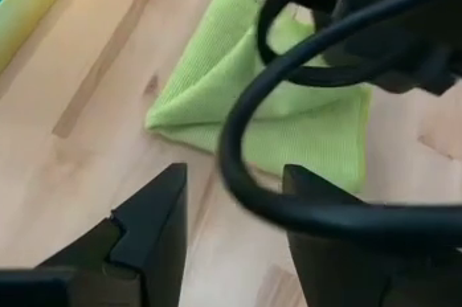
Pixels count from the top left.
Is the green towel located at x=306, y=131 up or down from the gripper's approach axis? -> down
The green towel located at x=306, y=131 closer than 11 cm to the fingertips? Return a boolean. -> false
